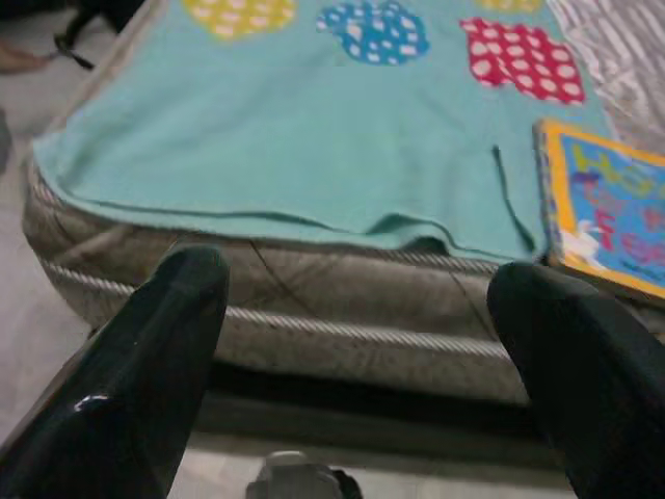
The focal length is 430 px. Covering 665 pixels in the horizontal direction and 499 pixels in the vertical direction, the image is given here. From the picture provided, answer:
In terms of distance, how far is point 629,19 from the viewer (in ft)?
2.04

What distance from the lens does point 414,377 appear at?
0.41 metres

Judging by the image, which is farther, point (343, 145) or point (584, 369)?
point (343, 145)

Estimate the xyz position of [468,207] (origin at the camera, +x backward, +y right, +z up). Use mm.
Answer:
(-336, 103, 34)

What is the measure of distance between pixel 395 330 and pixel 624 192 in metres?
0.24

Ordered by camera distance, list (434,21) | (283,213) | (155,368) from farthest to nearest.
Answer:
1. (434,21)
2. (283,213)
3. (155,368)

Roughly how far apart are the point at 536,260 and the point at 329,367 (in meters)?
0.21

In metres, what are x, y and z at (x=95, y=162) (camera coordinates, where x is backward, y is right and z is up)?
(-0.302, -0.174, 0.063)

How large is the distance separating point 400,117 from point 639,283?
0.23 meters

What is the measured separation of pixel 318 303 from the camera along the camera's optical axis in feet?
1.07

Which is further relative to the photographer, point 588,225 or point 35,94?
point 35,94

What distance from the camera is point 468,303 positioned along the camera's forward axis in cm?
32.2

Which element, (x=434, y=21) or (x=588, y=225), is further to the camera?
(x=434, y=21)

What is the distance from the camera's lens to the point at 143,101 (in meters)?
0.34

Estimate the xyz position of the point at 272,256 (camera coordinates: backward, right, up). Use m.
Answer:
(-0.305, -0.047, -0.004)

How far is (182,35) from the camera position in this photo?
41.2 centimetres

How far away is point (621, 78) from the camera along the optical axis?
0.52 m

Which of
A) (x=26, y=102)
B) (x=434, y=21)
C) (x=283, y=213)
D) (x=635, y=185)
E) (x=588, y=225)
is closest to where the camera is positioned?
(x=283, y=213)

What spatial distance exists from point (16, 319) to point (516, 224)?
2.443 ft

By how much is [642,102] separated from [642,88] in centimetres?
3.1

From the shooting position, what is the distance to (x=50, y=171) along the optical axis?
29.3cm

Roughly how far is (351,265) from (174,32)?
30.1 centimetres

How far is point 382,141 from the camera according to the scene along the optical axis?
1.210ft
